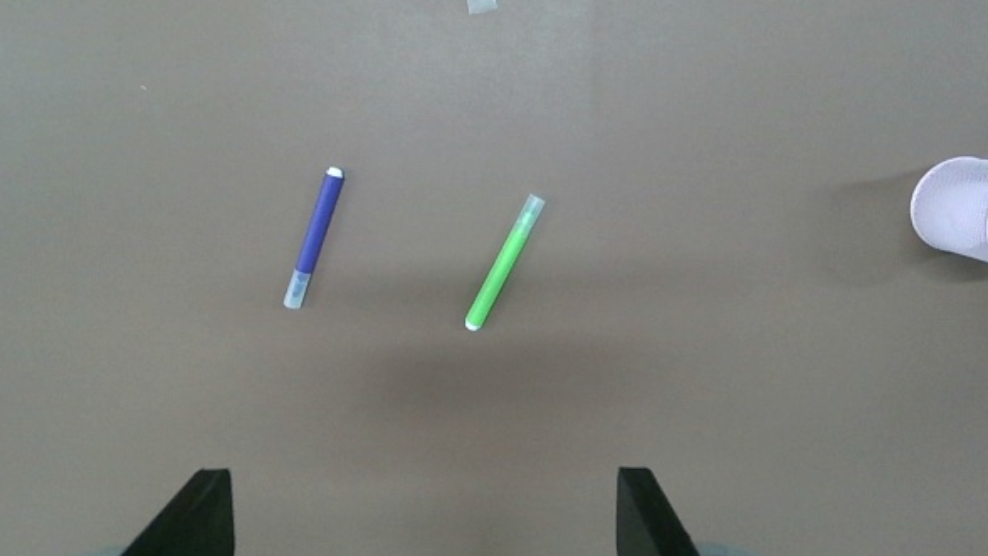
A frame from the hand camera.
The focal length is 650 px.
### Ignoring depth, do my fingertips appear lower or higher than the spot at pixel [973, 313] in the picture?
Lower

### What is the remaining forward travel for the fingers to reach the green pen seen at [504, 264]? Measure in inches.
Approximately 15.9 in

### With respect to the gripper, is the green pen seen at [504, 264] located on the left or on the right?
Right

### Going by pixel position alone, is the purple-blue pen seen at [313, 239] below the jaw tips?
No

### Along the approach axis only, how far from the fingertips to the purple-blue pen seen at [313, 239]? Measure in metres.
Approximately 0.413 m

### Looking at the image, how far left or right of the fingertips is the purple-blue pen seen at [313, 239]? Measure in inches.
Left by 5.0 in

